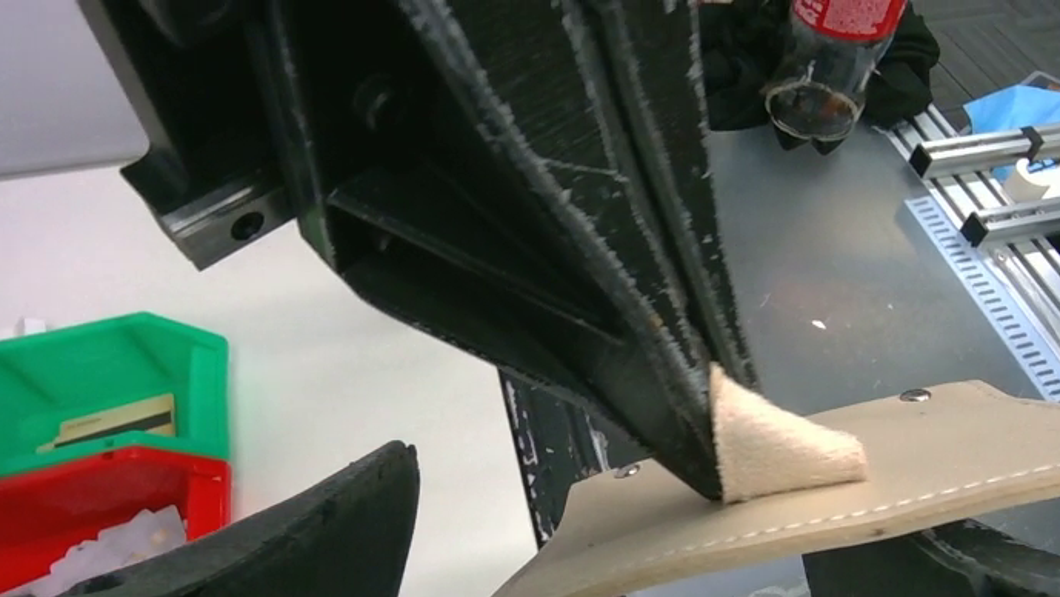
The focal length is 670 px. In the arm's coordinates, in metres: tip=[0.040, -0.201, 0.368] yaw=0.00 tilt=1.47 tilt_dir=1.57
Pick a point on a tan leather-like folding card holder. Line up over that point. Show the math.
Tan leather-like folding card holder: pixel (973, 453)
Where the gripper would land: (602, 454)
Error right in the picture ≈ 0.055 m
Error up in the picture ≈ -0.023 m
Picture right, in the arm's axes = (cos(yaw), sin(yaw)) = (cos(0.00), sin(0.00)) = (1.000, 0.000)
Picture up, in the arm's axes = (-sin(yaw), cos(yaw)) = (0.000, 1.000)
Move = error right × picture right + error up × picture up = 0.055 × (1.000, 0.000) + (-0.023) × (0.000, 1.000) = (0.055, -0.023) m
Target = tip + move = (0.040, -0.201) + (0.055, -0.023) = (0.095, -0.224) m
Distance to move = √(0.055² + (-0.023)²) = 0.060 m
Lined up already (within 0.02 m)? 0.060 ≥ 0.02, so no
